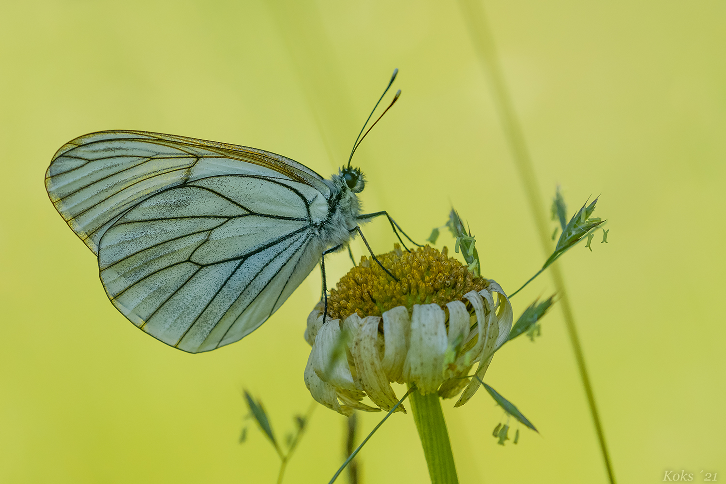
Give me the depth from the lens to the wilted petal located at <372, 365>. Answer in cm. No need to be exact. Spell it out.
six centimetres
